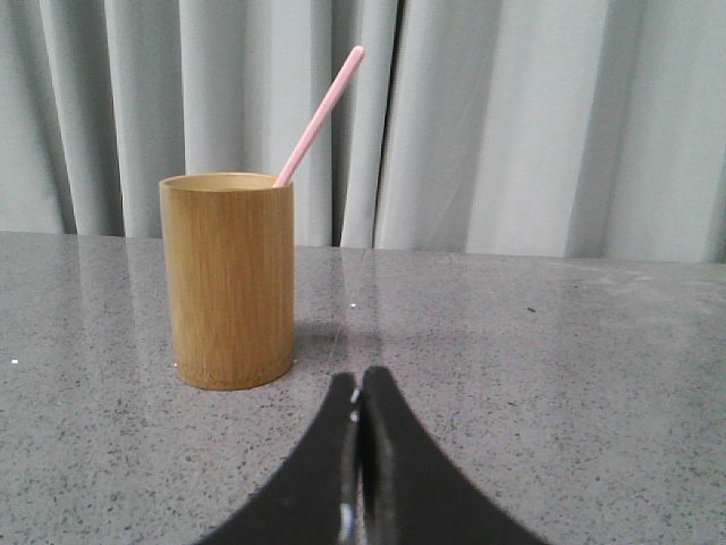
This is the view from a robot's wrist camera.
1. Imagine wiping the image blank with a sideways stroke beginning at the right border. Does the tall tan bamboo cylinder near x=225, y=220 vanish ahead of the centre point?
no
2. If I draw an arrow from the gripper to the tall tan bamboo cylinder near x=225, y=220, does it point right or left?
left
